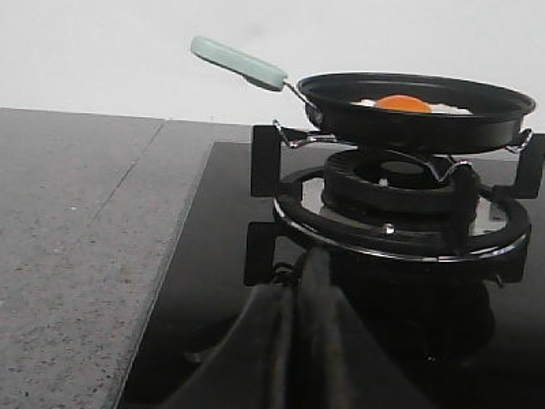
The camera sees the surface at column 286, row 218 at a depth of 443 mm.
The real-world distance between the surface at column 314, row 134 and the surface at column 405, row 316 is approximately 153 mm.
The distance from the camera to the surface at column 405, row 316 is 339 mm.
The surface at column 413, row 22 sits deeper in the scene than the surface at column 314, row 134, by 258 mm.
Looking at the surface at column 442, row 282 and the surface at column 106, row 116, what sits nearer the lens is the surface at column 442, row 282.
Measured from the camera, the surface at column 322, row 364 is 94 mm away.
